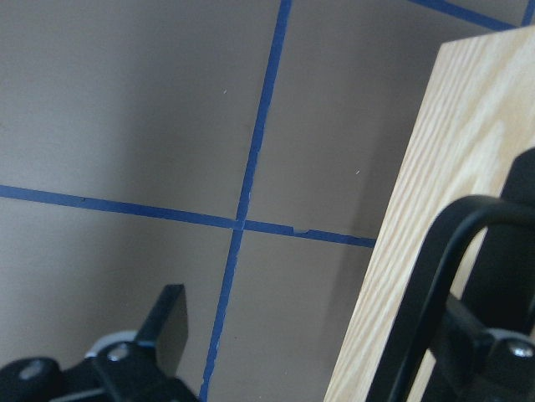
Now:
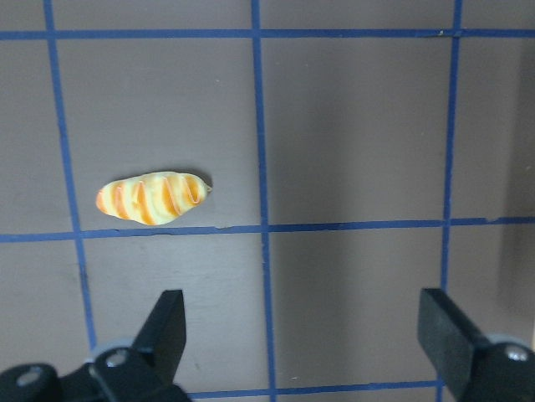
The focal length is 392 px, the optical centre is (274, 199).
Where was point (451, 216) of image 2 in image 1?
[247, 217]
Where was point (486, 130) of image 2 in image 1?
[312, 109]
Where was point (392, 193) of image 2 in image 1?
[168, 167]
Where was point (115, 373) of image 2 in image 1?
on the gripper
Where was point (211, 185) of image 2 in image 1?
out of view
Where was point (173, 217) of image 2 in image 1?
out of view
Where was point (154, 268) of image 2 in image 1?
out of view
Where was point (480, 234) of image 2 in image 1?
[282, 248]
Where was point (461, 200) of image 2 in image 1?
[263, 198]
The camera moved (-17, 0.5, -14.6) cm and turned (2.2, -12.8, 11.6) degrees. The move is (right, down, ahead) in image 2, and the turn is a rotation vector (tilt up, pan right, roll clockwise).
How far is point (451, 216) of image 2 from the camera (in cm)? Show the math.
In image 1: (247, 217)
Lens distortion: small
With the camera's turn undone = (247, 217) rotated by (-2.2, 12.8, -11.6) degrees = (340, 229)
Shift in x = 340 - 451 = -111 px
Pixels from centre = 340 - 274 = 66 px
Depth = (focal length * move right - pixels from centre * move ahead) / shift = (392 * (-17) - 66 * (-14.6)) / (-111) = (-6664 - (-963.6)) / (-111) = -5700.4 / (-111) = 51.4 cm
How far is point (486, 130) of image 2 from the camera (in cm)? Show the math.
In image 1: (312, 109)
Lens distortion: small
With the camera's turn undone = (312, 109) rotated by (-2.2, 12.8, -11.6) degrees = (384, 106)
Shift in x = 384 - 486 = -102 px
Pixels from centre = 384 - 274 = 110 px
Depth = (focal length * move right - pixels from centre * move ahead) / shift = (392 * (-17) - 110 * (-14.6)) / (-102) = (-6664 - (-1606)) / (-102) = -5058 / (-102) = 49.6 cm
